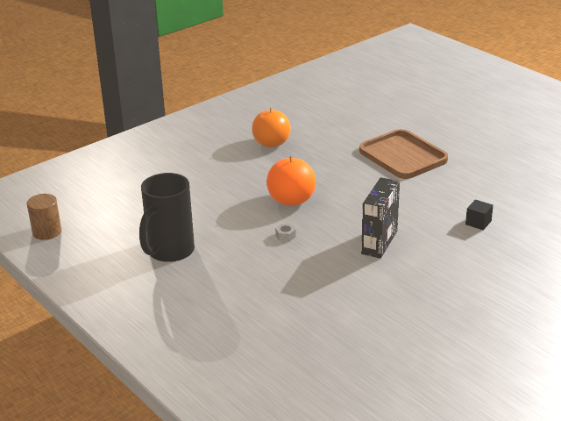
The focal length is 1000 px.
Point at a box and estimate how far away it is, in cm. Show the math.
Position in the image: (379, 217)
Endpoints: (378, 257), (382, 178)
Span in the image = sqrt((382 - 378)^2 + (257 - 178)^2) = 79 px
Actual span: about 11.1 cm
Distance from the camera = focal length * actual span / span in the image = 1000 * 11.1 / 79 = 140.5 cm
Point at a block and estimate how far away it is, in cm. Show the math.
Position in the image: (479, 214)
Endpoints: (475, 227), (483, 201)
Span in the image = sqrt((483 - 475)^2 + (227 - 201)^2) = 27 px
Actual span: about 4.0 cm
Distance from the camera = focal length * actual span / span in the image = 1000 * 4.0 / 27 = 148.1 cm
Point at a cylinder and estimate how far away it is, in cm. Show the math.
Position in the image: (44, 217)
Endpoints: (40, 194), (47, 239)
Span in the image = sqrt((47 - 40)^2 + (239 - 194)^2) = 46 px
Actual span: about 6.6 cm
Distance from the camera = focal length * actual span / span in the image = 1000 * 6.6 / 46 = 143.5 cm
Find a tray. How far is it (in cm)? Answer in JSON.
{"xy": [403, 153], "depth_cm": 163.7}
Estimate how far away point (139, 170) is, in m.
1.62
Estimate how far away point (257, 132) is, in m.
1.64
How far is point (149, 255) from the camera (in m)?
1.42
